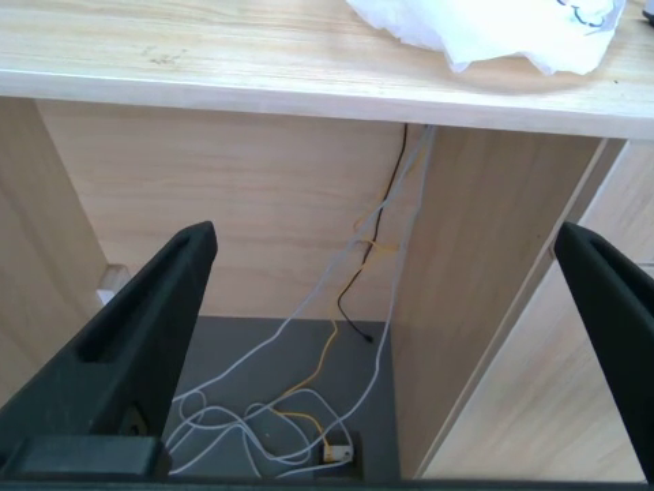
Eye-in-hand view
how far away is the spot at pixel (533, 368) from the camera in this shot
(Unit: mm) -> The spot at pixel (533, 368) sits about 533 millimetres away.
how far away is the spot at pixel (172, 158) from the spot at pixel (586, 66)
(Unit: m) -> Somewhere around 0.792 metres.
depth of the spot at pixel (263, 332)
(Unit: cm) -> The depth is 128.0 centimetres.
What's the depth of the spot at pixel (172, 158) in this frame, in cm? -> About 93.4 centimetres.
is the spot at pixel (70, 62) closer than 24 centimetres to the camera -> No
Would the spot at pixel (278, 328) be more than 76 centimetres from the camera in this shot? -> Yes
